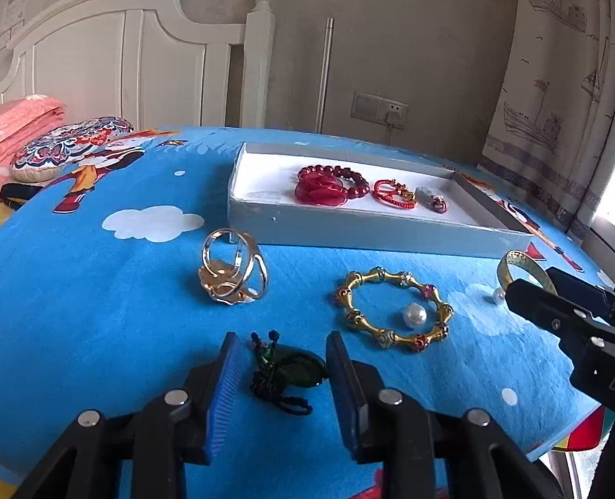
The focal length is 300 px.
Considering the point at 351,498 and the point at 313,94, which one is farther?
the point at 313,94

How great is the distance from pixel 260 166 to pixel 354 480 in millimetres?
304

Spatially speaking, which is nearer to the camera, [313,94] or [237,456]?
[237,456]

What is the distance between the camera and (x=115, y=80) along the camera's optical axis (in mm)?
766

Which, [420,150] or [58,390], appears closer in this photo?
[58,390]

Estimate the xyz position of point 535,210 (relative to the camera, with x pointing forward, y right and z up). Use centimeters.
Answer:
(47.5, 46.5, 8.7)

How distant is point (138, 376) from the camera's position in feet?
0.359

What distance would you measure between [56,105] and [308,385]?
1.299m

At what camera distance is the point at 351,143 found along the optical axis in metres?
0.547

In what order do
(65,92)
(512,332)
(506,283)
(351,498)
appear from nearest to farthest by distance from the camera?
(351,498) < (506,283) < (512,332) < (65,92)

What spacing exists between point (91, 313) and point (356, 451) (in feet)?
0.491

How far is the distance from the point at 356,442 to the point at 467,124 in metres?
1.041

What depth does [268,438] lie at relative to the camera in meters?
0.099

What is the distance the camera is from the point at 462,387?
12.9 cm

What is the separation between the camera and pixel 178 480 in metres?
0.044

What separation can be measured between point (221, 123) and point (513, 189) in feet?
2.768

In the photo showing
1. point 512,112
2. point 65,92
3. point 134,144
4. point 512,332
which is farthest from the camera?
point 65,92

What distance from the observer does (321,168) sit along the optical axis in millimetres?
347

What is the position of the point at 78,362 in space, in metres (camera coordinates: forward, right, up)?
(0.105, -0.109, -0.053)

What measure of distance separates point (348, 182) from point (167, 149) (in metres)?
0.261

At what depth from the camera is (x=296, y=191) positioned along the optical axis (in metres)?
0.276

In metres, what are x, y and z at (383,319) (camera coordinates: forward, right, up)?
(0.165, 0.044, -0.039)

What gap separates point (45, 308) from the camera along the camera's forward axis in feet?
0.409
